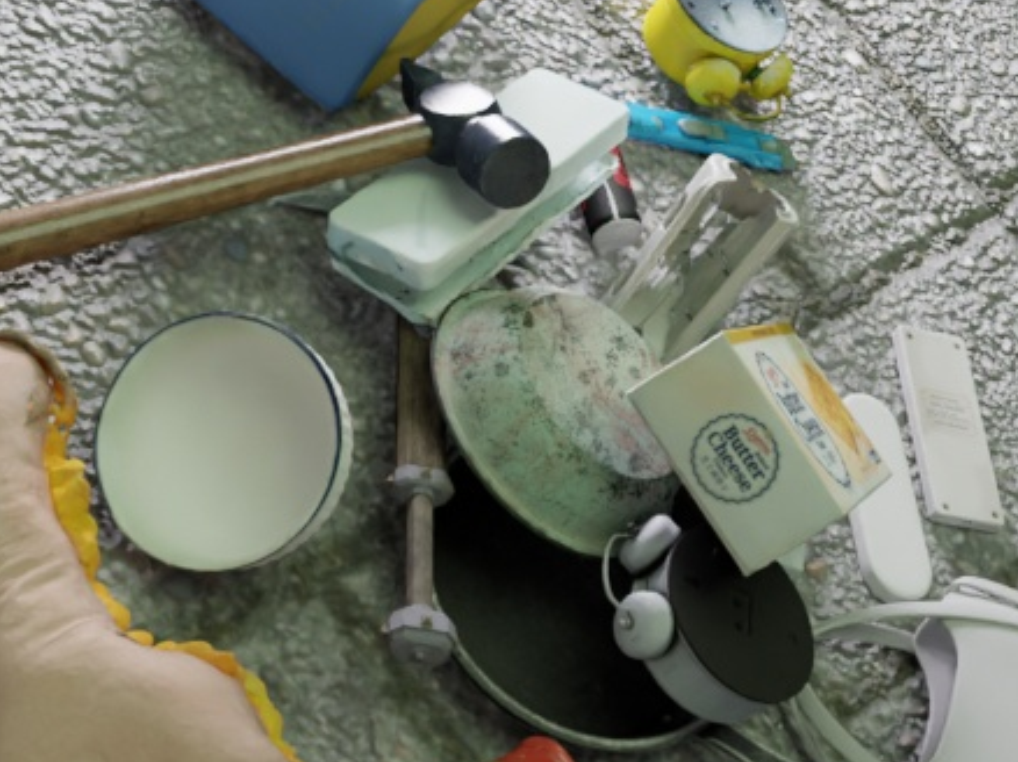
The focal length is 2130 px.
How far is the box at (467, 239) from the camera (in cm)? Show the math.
Edges: (357, 285), (596, 89)
Physical size across the line of sight ≈ 16.3 cm
Size in pixels = √((596 − 357)² + (285 − 89)²) = 309 px
Depth = focal length × physical size ÷ size in pixels = 2130 × 16.3 ÷ 309 = 112.4 cm
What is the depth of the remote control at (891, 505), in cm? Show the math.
Edges: (856, 393), (903, 601)
Physical size across the line of sight ≈ 12.3 cm
Size in pixels = √((903 − 856)² + (601 − 393)²) = 213 px
Depth = focal length × physical size ÷ size in pixels = 2130 × 12.3 ÷ 213 = 123.0 cm
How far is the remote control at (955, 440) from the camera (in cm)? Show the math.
Edges: (923, 329), (967, 529)
Physical size across the line of sight ≈ 12.4 cm
Size in pixels = √((967 − 923)² + (529 − 329)²) = 205 px
Depth = focal length × physical size ÷ size in pixels = 2130 × 12.4 ÷ 205 = 128.8 cm
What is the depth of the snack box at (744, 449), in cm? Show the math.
Edges: (694, 347), (819, 534)
Physical size across the line of sight ≈ 11.2 cm
Size in pixels = √((819 − 694)² + (534 − 347)²) = 225 px
Depth = focal length × physical size ÷ size in pixels = 2130 × 11.2 ÷ 225 = 106.0 cm
